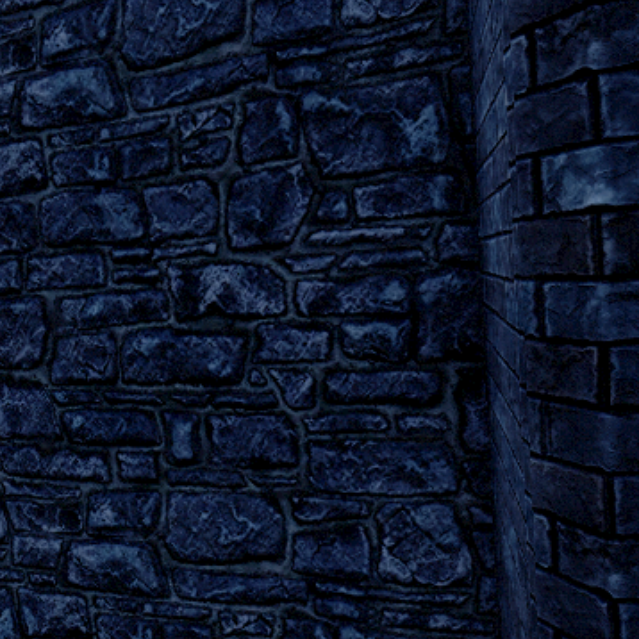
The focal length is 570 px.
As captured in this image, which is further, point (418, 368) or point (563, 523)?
point (418, 368)

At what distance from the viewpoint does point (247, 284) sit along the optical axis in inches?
149

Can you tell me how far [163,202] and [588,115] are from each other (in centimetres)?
282

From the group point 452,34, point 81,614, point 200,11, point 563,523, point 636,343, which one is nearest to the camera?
point 636,343

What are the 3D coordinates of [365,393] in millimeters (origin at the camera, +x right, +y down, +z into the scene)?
(261, 467, 3742)

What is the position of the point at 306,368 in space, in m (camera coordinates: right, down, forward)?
(-0.11, 0.32, 3.79)

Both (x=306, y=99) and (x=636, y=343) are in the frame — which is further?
(x=306, y=99)

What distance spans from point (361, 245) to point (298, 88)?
107 centimetres

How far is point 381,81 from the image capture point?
352cm

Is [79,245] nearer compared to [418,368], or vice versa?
[418,368]

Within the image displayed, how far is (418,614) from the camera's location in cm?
384

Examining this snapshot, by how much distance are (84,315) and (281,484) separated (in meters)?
1.86

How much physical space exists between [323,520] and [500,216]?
234cm

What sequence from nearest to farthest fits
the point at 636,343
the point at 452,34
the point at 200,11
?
the point at 636,343 < the point at 452,34 < the point at 200,11

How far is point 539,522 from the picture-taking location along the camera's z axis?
6.51ft

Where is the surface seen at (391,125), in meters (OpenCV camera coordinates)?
(0.41, -1.18, 3.54)

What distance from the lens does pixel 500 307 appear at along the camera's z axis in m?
2.72

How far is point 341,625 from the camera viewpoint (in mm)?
3937

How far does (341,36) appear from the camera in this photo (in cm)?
352

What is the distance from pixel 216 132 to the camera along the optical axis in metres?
3.71

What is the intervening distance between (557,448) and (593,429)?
0.14 m

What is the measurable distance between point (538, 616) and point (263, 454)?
217cm

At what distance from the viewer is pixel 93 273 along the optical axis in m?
3.98
